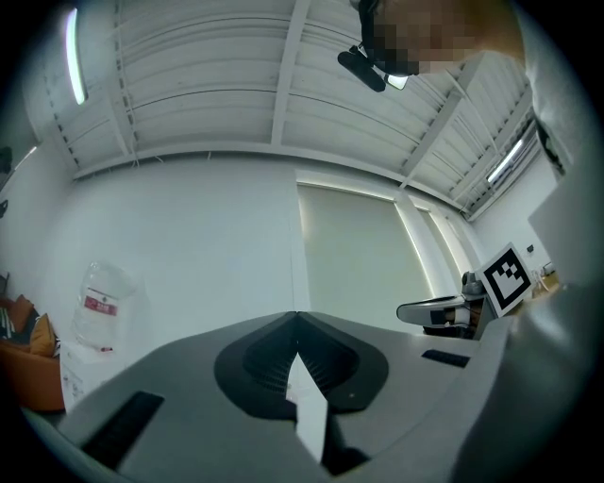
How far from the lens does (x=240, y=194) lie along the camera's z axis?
108.3cm

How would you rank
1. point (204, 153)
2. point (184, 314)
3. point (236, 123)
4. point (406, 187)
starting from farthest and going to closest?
point (406, 187)
point (204, 153)
point (236, 123)
point (184, 314)

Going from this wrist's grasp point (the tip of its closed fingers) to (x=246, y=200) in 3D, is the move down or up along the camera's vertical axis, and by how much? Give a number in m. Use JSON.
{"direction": "up", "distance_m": 0.387}

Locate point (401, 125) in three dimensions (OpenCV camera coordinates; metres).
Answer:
(1.280, -1.491, 1.277)

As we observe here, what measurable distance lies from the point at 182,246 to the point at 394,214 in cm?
241.7

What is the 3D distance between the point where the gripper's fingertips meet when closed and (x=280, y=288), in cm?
69.6

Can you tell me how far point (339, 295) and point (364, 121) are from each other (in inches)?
74.42

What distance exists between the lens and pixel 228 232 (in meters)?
0.877

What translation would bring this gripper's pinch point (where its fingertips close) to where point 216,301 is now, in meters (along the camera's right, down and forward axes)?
(-0.448, 0.254, 0.536)

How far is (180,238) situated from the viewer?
770 mm

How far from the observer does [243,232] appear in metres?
0.902

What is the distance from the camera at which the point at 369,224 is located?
153.6cm

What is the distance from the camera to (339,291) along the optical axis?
1.030m

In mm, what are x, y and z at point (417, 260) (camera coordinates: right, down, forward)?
(1434, 227, 1457)

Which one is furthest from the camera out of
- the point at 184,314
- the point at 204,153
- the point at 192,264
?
the point at 204,153

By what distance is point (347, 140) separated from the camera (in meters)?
1.479

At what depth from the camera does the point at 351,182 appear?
1.661 meters

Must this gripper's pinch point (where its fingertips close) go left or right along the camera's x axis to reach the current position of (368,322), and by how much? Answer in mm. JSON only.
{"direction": "right", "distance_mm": 513}

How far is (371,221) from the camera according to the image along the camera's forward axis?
5.197 ft

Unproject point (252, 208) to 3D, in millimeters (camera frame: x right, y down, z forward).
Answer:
(-368, -254, 1028)

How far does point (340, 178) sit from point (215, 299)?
1.706 meters

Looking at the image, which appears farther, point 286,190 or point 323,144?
point 323,144

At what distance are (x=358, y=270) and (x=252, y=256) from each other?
0.879 m

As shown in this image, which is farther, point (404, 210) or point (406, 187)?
point (406, 187)

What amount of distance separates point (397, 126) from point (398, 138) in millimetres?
169

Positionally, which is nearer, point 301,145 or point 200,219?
point 200,219

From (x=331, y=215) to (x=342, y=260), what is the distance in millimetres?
517
